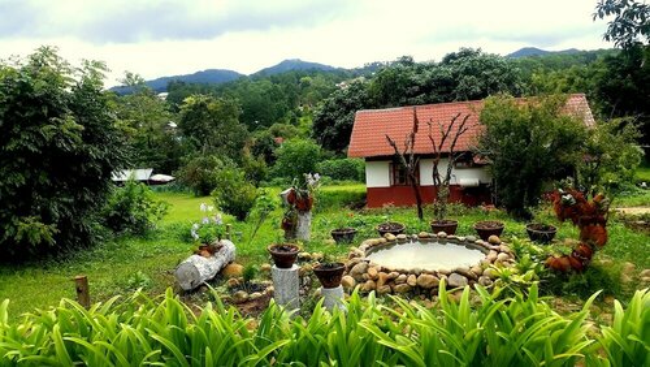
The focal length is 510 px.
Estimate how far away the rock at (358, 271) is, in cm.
730.9
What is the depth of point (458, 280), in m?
6.777
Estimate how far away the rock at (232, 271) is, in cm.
822.7
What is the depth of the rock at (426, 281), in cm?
677.0
